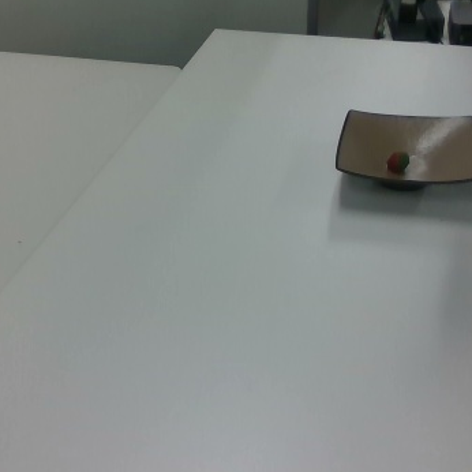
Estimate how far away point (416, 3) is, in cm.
101.3
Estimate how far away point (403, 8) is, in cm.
101.6
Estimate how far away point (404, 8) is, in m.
1.015
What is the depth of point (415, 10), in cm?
101.8
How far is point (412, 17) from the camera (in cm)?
101.9
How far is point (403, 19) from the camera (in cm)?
102.5
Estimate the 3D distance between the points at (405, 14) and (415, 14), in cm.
1.2
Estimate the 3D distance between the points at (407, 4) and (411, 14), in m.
0.013
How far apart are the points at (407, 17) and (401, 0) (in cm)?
2.1
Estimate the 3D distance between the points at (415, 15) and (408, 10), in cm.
1.4
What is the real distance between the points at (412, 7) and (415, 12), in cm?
1.2
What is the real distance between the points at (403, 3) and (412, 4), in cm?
1.1
